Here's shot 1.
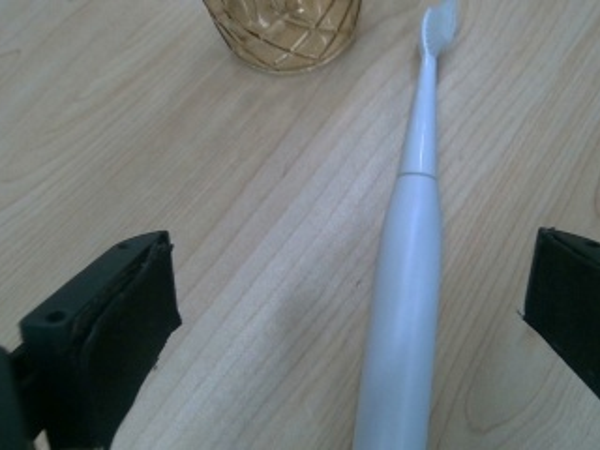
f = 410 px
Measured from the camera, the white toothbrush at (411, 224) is 0.157 m away.
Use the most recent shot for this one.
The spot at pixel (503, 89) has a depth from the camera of 0.179 m.
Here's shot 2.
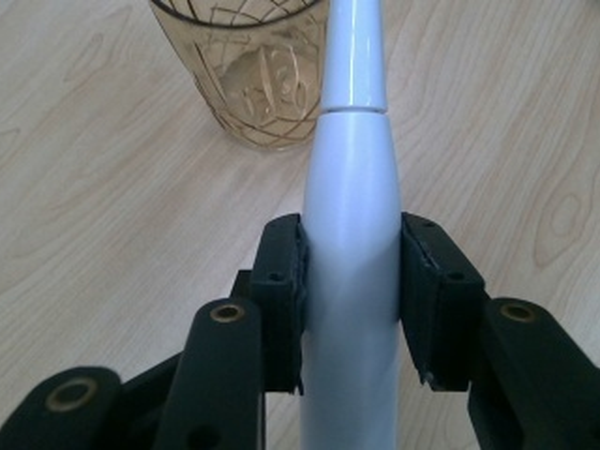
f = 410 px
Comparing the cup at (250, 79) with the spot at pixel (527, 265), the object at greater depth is the spot at pixel (527, 265).
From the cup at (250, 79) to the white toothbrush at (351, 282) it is 0.097 m.
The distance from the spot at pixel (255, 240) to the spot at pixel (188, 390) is 0.159 m.
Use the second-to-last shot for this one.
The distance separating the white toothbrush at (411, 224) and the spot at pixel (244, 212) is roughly 0.073 m.
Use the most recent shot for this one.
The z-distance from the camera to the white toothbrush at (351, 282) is 0.091 m.
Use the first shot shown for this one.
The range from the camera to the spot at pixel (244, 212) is 0.183 m.
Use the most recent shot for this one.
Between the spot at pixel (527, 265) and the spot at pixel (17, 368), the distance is 0.261 m.
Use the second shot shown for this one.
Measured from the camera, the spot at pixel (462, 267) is 0.078 m away.
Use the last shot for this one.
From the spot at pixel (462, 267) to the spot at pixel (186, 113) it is 0.195 m.
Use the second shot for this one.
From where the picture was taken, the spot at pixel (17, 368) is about 0.203 m away.
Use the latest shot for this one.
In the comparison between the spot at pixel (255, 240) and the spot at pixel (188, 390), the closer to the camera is the spot at pixel (188, 390).
